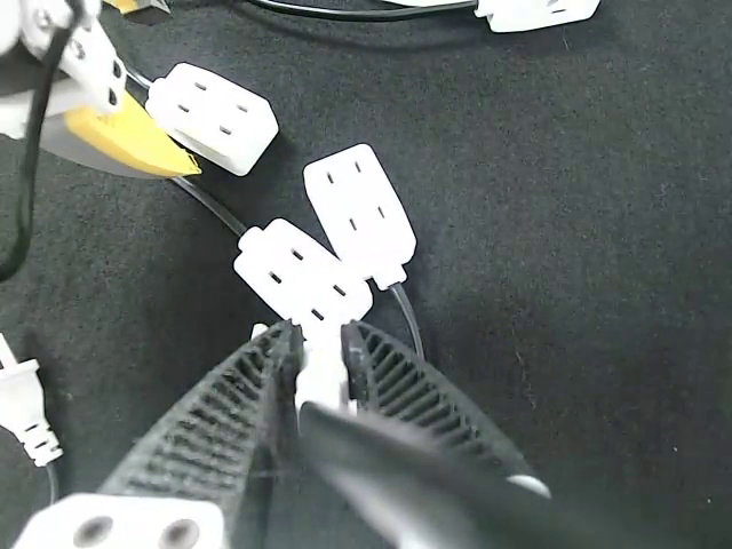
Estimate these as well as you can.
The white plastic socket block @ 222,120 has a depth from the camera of 20.6 centimeters.
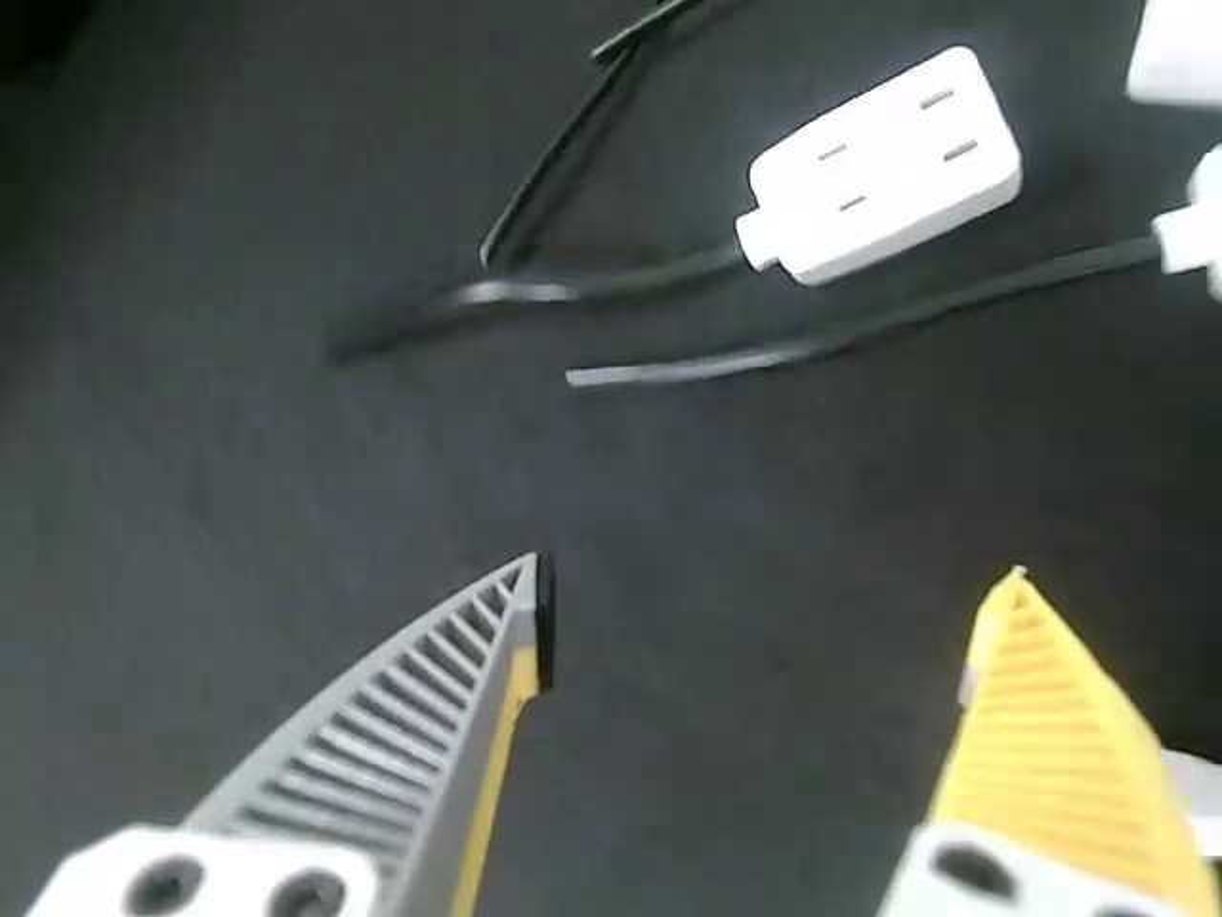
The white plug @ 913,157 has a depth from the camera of 17.2 centimeters.
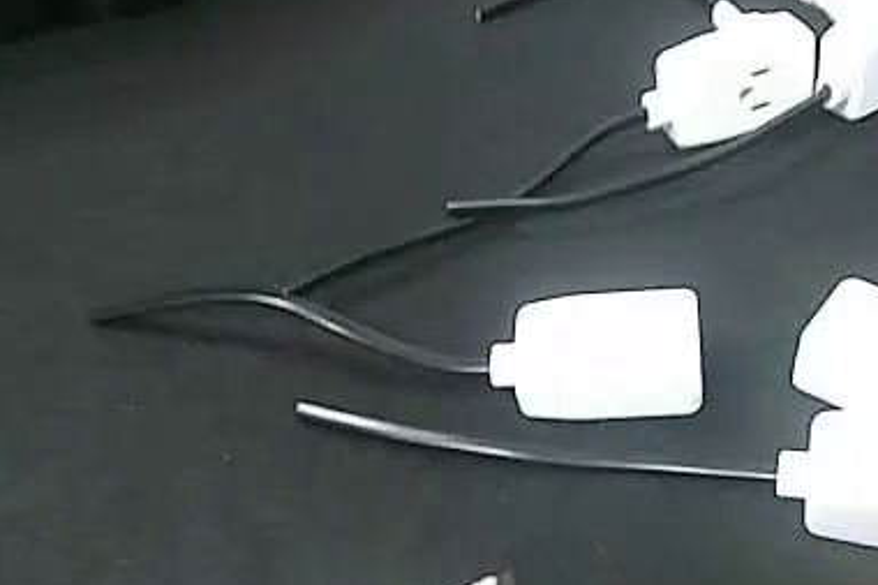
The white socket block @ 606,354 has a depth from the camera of 26.5 centimeters.
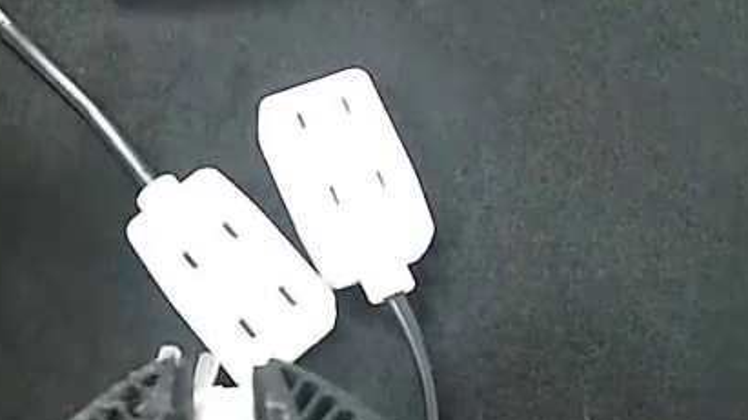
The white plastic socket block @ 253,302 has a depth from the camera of 18.4 centimeters.
